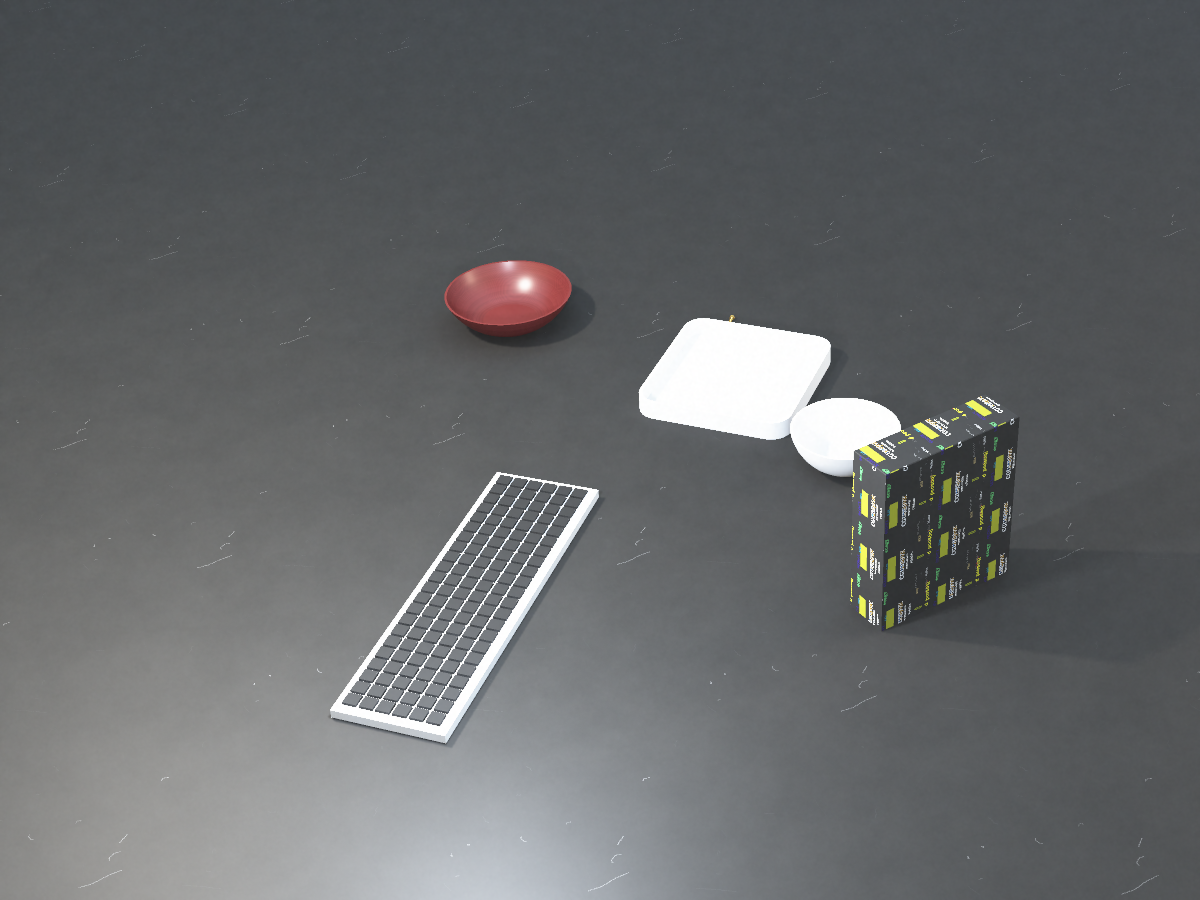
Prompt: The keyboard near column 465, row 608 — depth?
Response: The distance from the camera to the keyboard near column 465, row 608 is 2.10 m.

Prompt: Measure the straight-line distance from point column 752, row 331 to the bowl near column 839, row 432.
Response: Taking depth into account, point column 752, row 331 and the bowl near column 839, row 432 are 0.25 m apart.

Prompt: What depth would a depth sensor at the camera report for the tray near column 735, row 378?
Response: From the look of it, the tray near column 735, row 378 is 2.47 m from the camera.

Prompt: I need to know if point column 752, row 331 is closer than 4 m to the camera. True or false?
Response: True

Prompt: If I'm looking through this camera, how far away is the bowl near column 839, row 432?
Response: The bowl near column 839, row 432 is at a depth of 2.34 m.

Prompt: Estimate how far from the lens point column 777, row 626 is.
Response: The range from the camera to point column 777, row 626 is 2.07 m.

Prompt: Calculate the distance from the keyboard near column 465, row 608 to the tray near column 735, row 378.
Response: The real-world distance between the keyboard near column 465, row 608 and the tray near column 735, row 378 is approximately 0.55 m.

